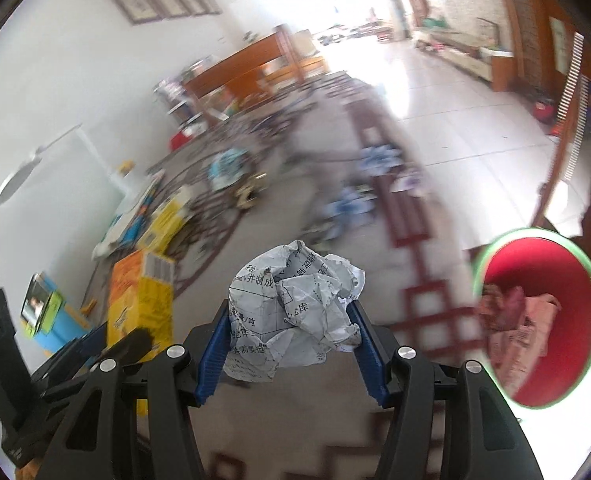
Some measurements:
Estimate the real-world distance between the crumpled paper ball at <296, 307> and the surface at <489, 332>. 16.9 cm
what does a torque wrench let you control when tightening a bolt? The tightening torque applied
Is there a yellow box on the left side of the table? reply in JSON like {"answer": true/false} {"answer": true}
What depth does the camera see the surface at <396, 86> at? 190.4 cm
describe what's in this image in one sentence A black gripper with blue pads holds a crumpled sheet of printed paper over a long patterned table cluttered with items along the wall, with a red-lined bin on the right.
